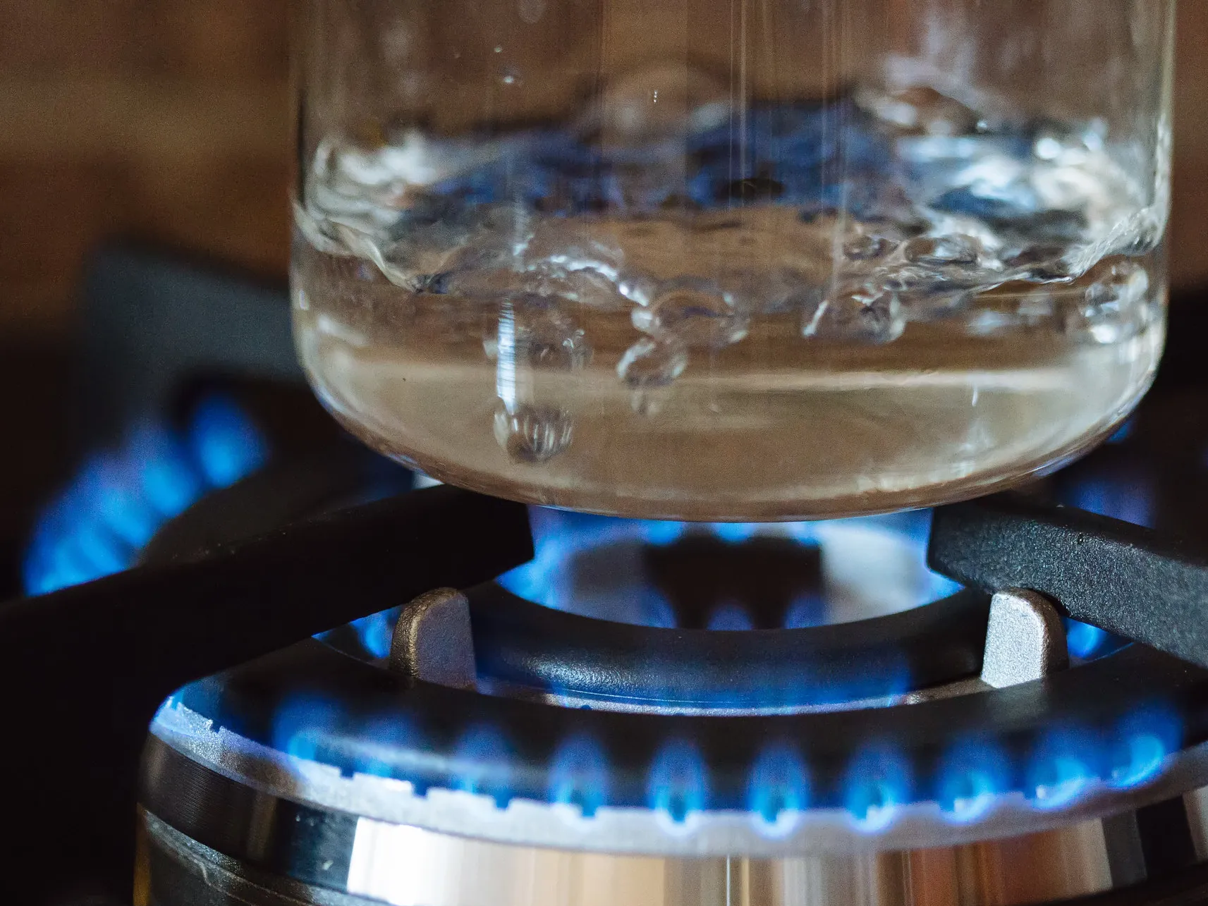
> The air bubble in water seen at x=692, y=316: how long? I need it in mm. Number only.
14
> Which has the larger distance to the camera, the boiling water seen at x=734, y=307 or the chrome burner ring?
boiling water
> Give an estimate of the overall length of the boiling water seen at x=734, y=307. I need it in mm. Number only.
108
